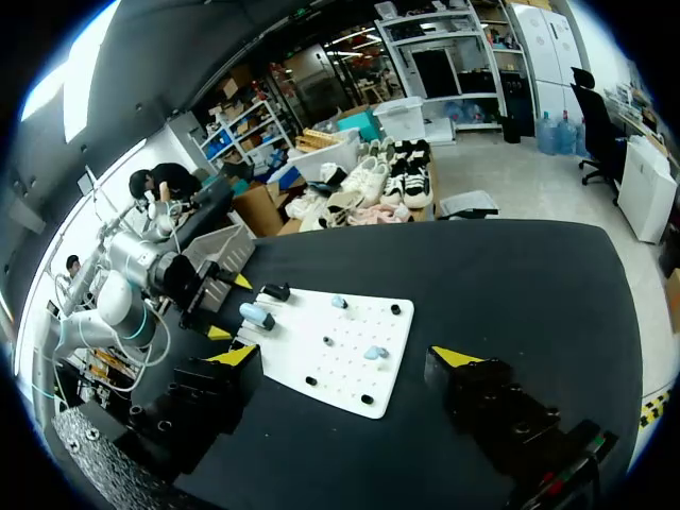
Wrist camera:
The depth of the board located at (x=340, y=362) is 0.270m.
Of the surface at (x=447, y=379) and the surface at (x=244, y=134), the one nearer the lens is the surface at (x=447, y=379).
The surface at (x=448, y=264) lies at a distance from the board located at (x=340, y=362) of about 0.210m.
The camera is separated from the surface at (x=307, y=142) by 1.254m.
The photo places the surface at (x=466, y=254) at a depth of 0.307m.
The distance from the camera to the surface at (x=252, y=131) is 3.037m.
